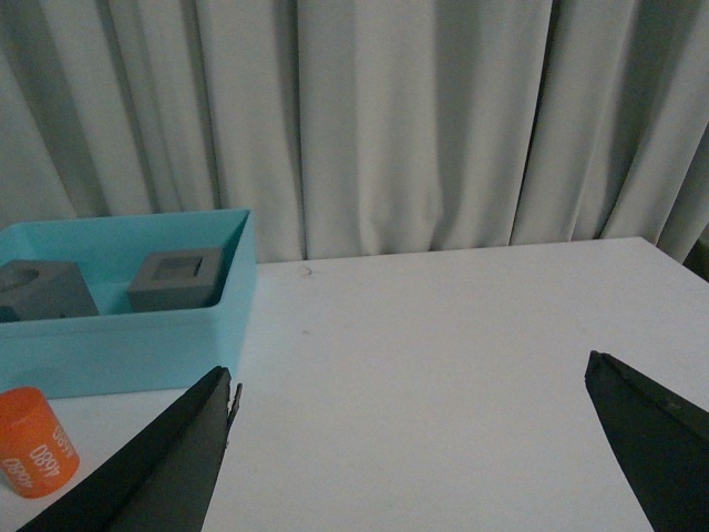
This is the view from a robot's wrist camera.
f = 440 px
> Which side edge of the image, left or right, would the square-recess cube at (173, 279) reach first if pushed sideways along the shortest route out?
Left.
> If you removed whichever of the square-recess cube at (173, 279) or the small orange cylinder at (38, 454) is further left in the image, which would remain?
The square-recess cube.
